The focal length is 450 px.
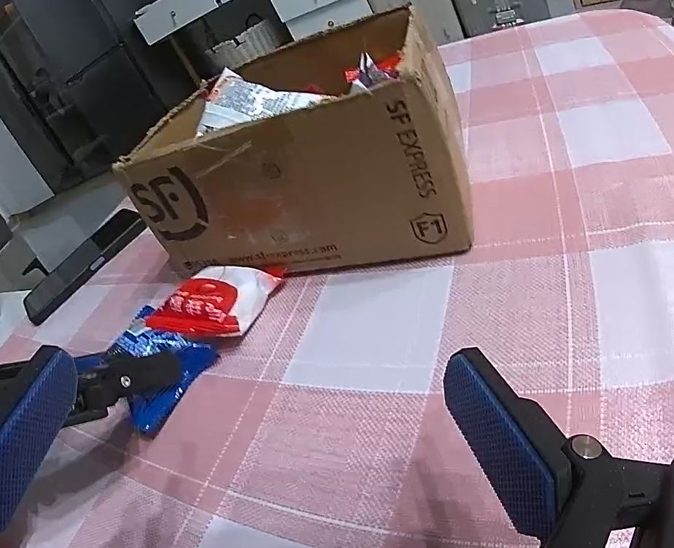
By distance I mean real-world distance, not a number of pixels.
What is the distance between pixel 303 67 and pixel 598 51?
0.278 meters

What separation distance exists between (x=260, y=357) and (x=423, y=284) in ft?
0.298

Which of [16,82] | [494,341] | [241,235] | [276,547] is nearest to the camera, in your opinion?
[276,547]

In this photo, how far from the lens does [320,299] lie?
0.801ft

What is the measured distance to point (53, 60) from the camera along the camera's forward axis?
5.841 ft

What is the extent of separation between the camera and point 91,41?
167.3cm

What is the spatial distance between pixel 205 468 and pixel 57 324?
0.820ft

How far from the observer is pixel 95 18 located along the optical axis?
5.194 ft

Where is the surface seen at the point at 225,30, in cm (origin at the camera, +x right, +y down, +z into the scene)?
(-50.2, -116.6, 187.9)

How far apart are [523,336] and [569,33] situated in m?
0.377

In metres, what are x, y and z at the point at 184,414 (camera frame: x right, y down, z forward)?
(-0.076, 0.074, 0.214)

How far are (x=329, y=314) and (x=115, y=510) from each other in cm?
14.8

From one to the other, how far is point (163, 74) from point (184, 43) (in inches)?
7.62

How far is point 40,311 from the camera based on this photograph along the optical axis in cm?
35.8

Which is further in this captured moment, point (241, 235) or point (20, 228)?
point (20, 228)

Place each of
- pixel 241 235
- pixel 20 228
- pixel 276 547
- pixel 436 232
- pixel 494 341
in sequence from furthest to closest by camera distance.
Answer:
1. pixel 20 228
2. pixel 241 235
3. pixel 436 232
4. pixel 494 341
5. pixel 276 547

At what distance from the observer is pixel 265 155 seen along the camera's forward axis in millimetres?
210

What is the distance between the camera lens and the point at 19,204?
8.961 ft

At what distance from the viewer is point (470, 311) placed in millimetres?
199

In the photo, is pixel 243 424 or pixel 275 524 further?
pixel 243 424

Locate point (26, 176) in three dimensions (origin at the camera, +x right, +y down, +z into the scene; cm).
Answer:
(-211.9, -64.6, 250.3)

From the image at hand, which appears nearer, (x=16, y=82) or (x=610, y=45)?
(x=610, y=45)

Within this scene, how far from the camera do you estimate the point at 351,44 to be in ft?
0.988
